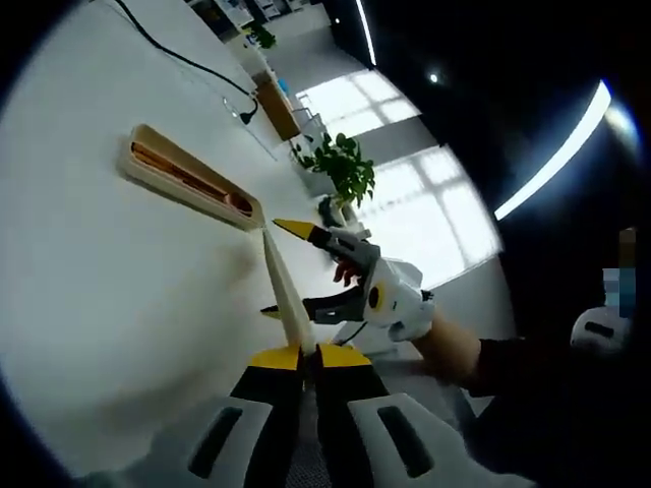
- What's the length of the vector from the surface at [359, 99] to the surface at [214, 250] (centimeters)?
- Roughly 383 cm in a straight line.
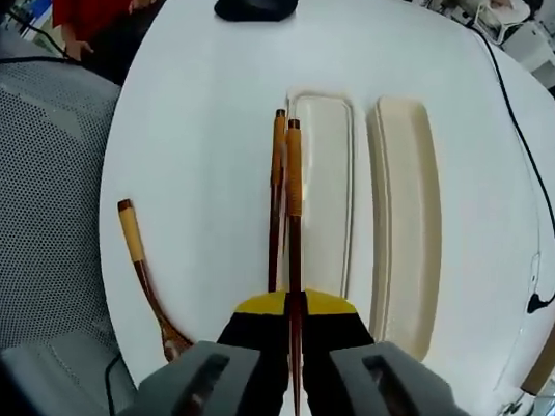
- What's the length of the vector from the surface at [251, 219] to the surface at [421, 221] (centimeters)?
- Roughly 13 cm in a straight line.
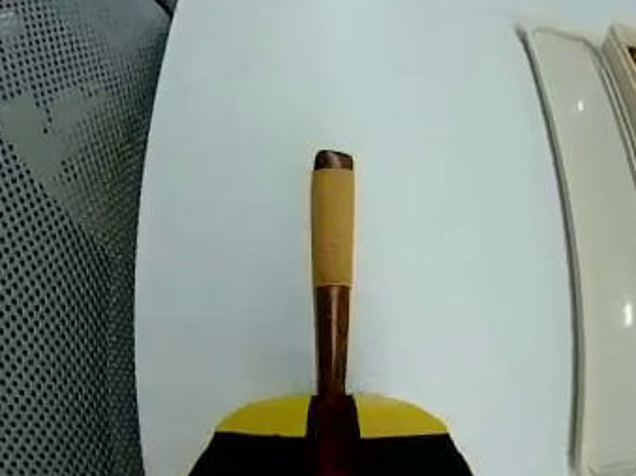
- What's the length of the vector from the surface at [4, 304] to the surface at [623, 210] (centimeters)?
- Roughly 26 cm in a straight line.
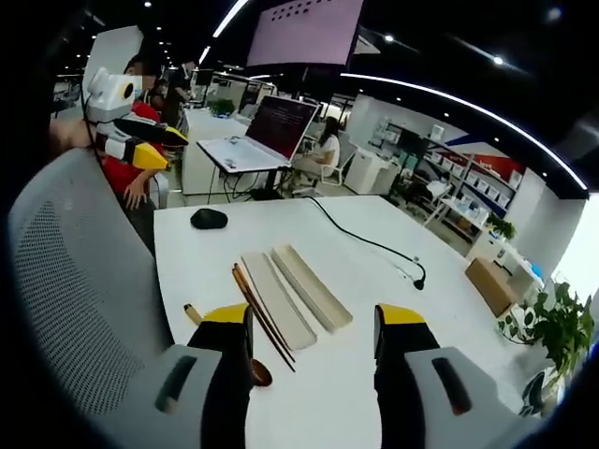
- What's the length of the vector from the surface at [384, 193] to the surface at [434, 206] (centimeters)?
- Roughly 132 cm in a straight line.
